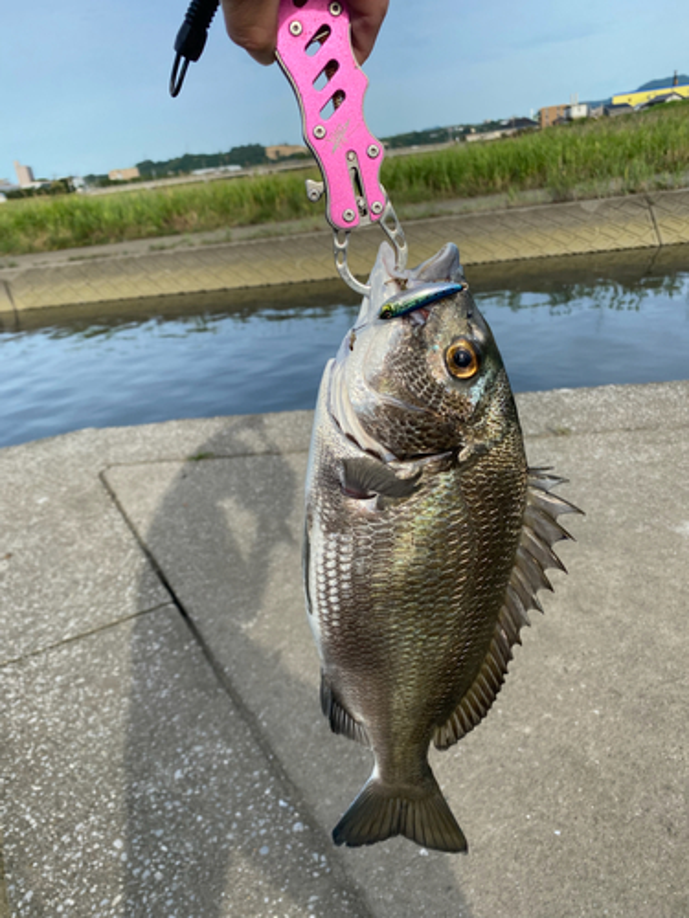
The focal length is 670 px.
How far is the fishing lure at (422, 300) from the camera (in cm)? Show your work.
Edge pixels: (380, 319), (465, 283)
Physical size ≈ 4.4 cm
Size in the image = √((465 - 380)² + (319 - 283)²) = 92 px
Depth = focal length × physical size / size in the image = 670 × 4.4 / 92 = 32.0 cm
